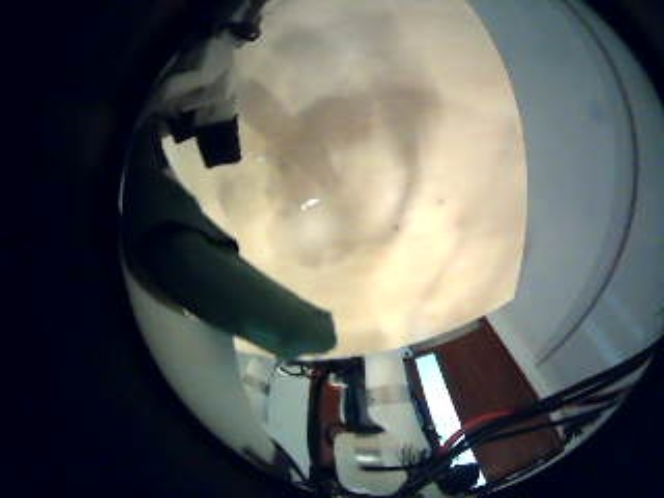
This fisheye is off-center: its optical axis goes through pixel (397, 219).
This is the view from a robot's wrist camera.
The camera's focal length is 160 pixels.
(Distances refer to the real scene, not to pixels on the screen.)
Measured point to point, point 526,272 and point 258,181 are 120.5 cm apart.
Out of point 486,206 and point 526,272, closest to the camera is point 486,206.
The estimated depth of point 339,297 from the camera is 21.8 cm.
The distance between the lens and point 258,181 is 14.8 cm.
